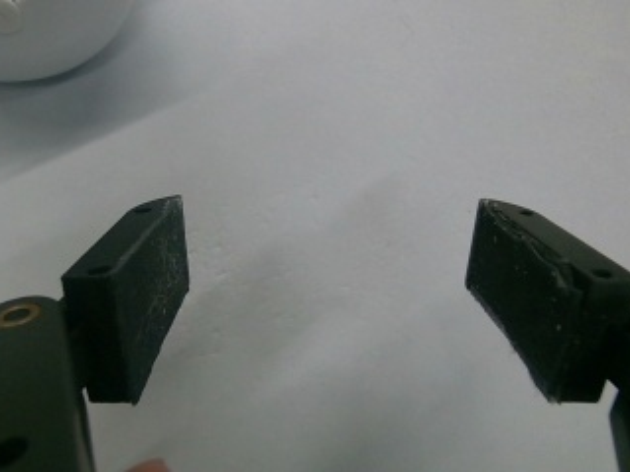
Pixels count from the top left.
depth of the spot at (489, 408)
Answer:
13.0 cm.
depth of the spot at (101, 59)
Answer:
15.5 cm.
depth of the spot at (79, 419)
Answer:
5.3 cm.
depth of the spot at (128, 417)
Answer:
11.5 cm.
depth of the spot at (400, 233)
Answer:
14.8 cm.
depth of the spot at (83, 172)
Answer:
13.9 cm.
